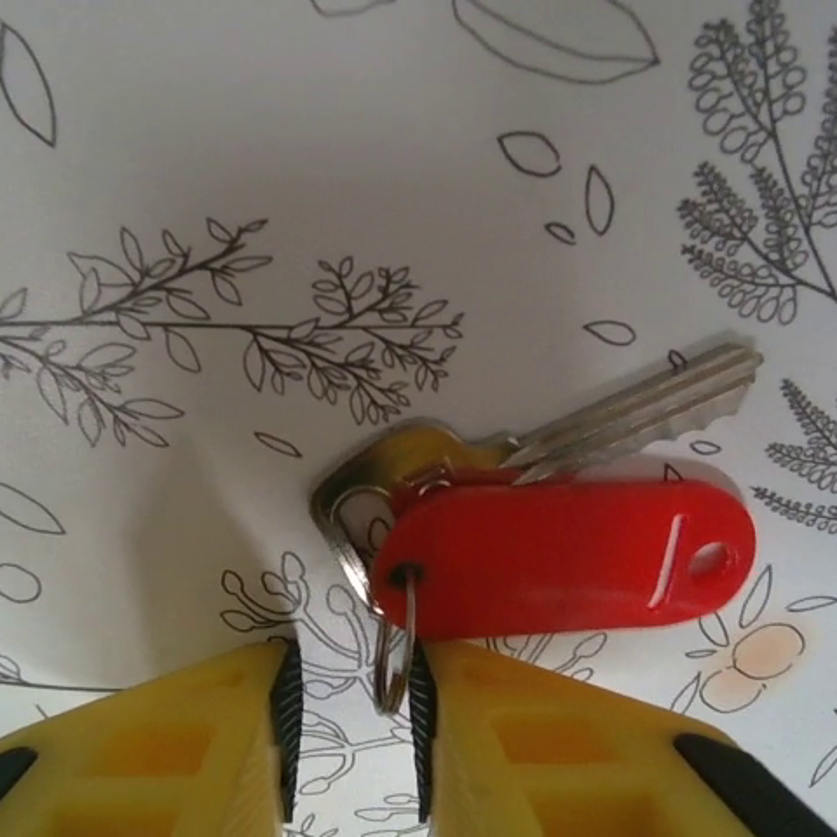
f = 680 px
End to end, the red key seen at (x=548, y=557) spans about 4.9cm.
The segment joining the flower-printed table cover seen at (x=124, y=260) and the red key seen at (x=548, y=557) has a length of 5.9cm.
From the viewpoint of this photo, the red key seen at (x=548, y=557) is 8.2cm away.
